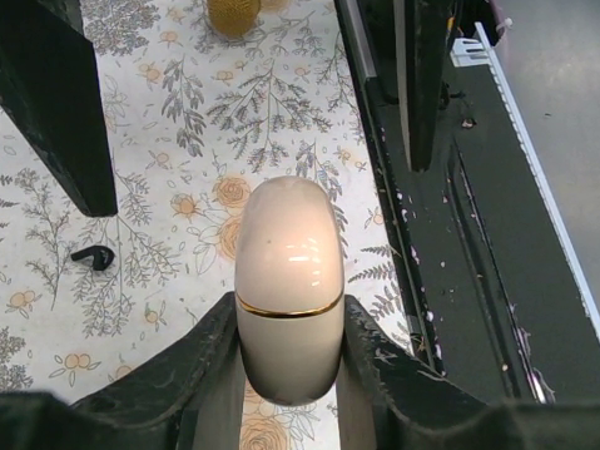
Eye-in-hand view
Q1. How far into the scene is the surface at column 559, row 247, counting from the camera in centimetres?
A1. 41.7 cm

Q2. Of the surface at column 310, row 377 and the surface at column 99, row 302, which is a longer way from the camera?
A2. The surface at column 99, row 302

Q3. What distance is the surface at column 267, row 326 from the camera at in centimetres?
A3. 10.1 cm

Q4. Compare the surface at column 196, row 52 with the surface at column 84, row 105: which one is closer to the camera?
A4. The surface at column 84, row 105

